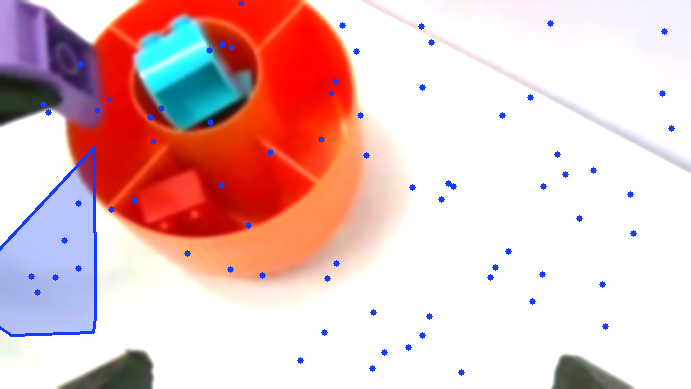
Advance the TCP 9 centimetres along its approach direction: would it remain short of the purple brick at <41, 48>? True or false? True
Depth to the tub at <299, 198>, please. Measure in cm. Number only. 37.0
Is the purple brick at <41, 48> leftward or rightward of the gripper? left
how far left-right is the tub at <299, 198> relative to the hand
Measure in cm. 3.6 to the left
